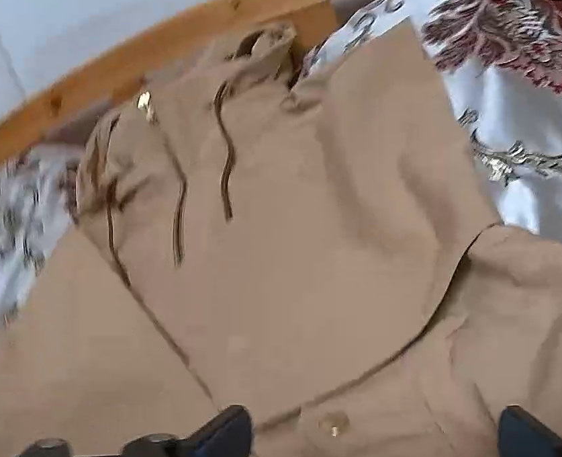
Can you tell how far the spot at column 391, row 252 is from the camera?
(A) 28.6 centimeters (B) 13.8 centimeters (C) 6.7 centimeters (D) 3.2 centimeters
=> A
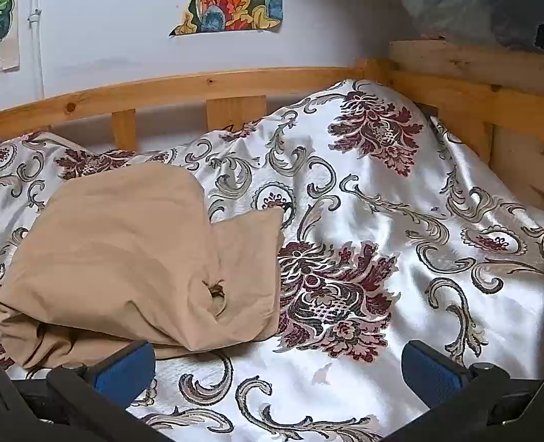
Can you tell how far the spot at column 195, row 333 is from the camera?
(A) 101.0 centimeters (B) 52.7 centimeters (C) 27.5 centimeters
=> C
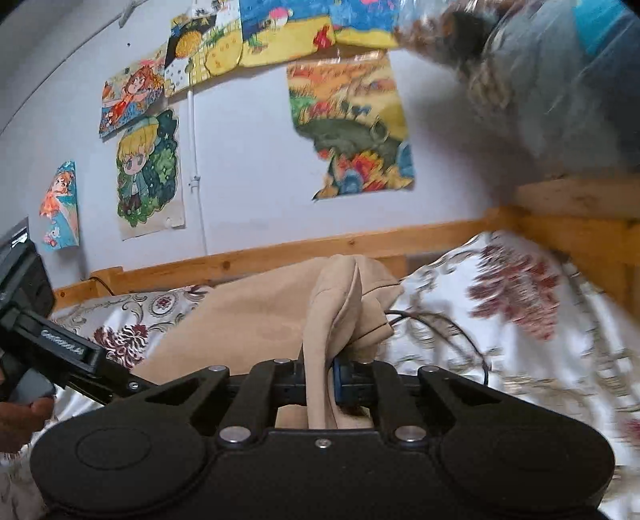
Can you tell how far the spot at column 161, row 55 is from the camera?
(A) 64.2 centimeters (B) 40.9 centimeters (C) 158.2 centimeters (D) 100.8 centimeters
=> A
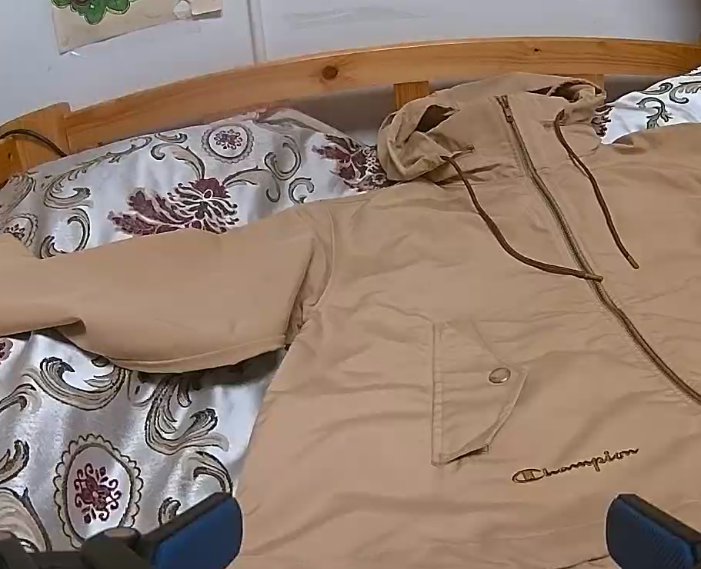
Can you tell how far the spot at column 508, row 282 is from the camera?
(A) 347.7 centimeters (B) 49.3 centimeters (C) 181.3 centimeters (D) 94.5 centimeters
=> B
